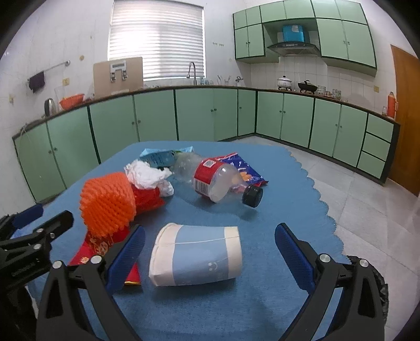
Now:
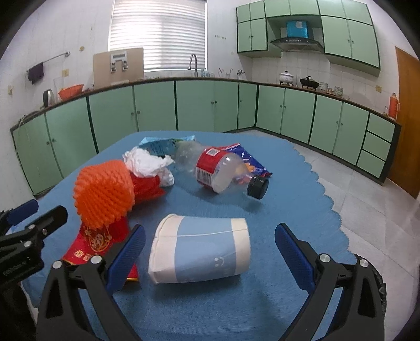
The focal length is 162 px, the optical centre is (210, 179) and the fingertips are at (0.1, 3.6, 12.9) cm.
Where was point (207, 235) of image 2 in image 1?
[202, 242]
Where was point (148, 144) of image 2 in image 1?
[148, 156]
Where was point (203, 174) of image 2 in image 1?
[200, 185]
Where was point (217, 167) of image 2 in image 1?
[214, 177]
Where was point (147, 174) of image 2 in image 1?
[147, 186]
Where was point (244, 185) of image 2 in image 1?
[239, 194]
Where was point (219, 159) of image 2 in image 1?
[215, 171]
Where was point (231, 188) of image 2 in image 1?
[228, 197]
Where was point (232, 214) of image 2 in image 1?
[228, 222]
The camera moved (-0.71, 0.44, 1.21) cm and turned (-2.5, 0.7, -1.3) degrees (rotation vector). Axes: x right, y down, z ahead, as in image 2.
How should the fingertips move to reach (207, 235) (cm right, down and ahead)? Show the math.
In image 1: (202, 242)
Lens distortion: small
With the camera's turn undone = (202, 242) rotated by (2.5, -0.7, 1.3) degrees = (199, 234)
Parallax in x = 199 - 207 = -8 px, too small to triangulate
Estimated depth ~ 11.4 cm
Right of the camera ~ -0.2 cm
Down from the camera ~ 4.2 cm
Offset = (right, down, depth) - fingertips = (-0.2, 4.2, 11.4) - (0.1, 3.6, 12.9) = (-0.3, 0.6, -1.5) cm
Between the fingers? yes
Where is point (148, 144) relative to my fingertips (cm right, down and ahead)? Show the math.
In image 1: (148, 156)
Lens distortion: small
With the camera's turn undone = (148, 156) rotated by (2.5, -0.7, 1.3) degrees = (146, 147)
Parallax in y = 147 - 144 = 3 px, too small to triangulate
Estimated depth ~ 30.2 cm
Right of the camera ~ -12.3 cm
Down from the camera ~ -6.9 cm
Offset = (right, down, depth) - fingertips = (-12.3, -6.9, 30.2) - (0.1, 3.6, 12.9) = (-12.4, -10.5, 17.3) cm
Between the fingers? no
